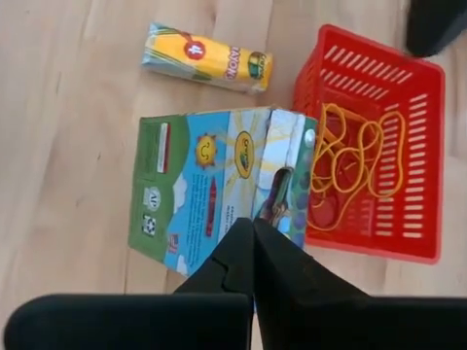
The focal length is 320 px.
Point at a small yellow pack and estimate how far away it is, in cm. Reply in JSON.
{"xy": [183, 54], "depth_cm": 22.1}
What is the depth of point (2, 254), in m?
0.196
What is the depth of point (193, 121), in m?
0.139
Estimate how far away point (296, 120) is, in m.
0.107
